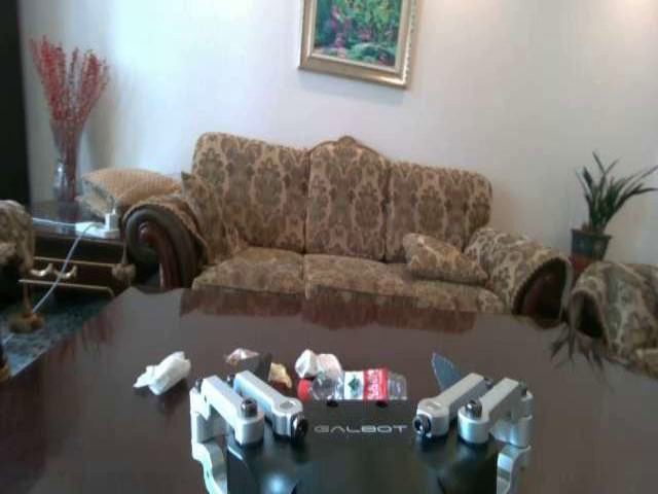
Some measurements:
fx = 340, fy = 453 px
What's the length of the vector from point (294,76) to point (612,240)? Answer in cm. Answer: 279.5
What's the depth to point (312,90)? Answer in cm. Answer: 235.4
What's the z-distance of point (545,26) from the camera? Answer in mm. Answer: 2454
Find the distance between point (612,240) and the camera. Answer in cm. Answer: 279.7
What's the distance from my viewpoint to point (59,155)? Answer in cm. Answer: 203.7
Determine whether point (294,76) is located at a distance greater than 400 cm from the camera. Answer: no
